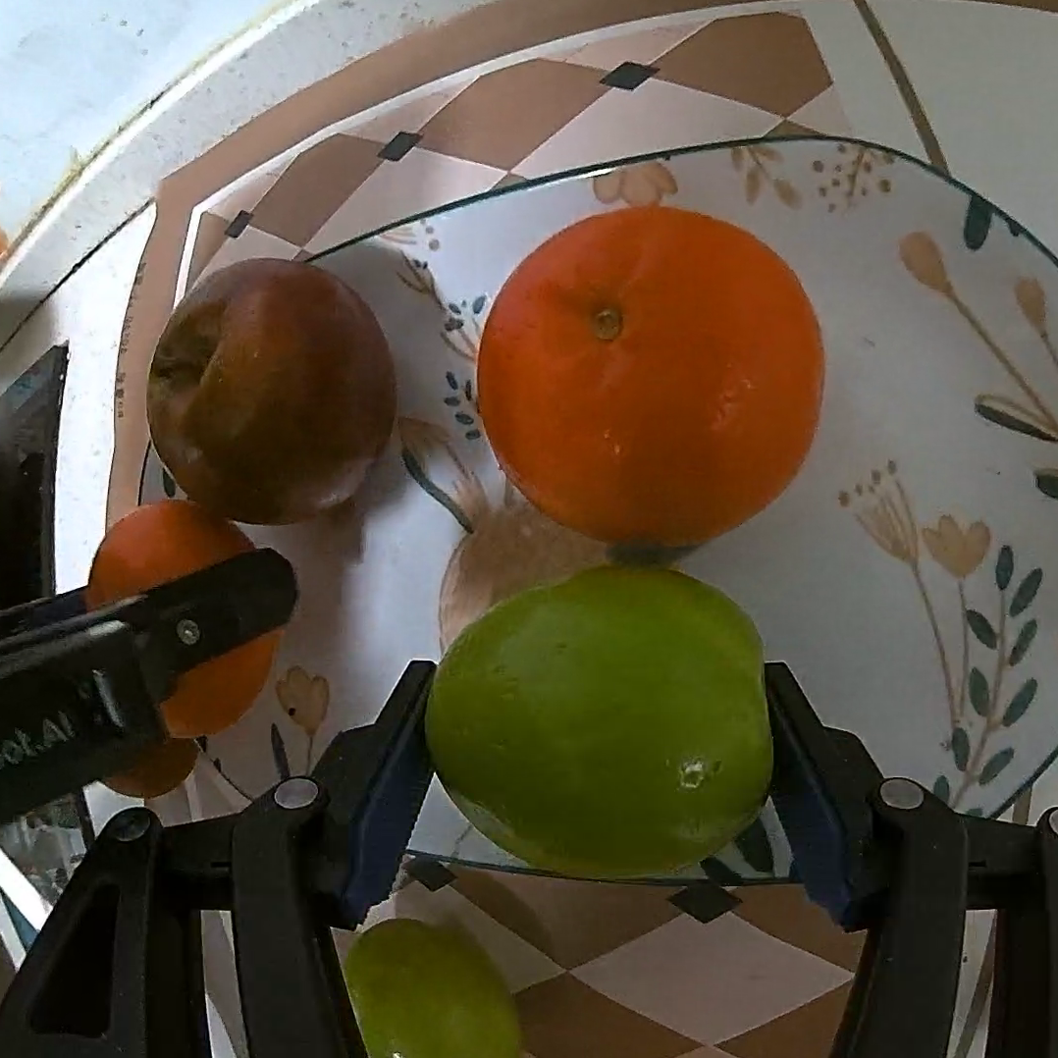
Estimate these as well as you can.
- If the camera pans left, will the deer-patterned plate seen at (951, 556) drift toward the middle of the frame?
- No
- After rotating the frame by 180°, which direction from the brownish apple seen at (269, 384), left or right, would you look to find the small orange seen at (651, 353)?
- Left
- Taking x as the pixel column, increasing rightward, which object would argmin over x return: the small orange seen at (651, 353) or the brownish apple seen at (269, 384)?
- The brownish apple
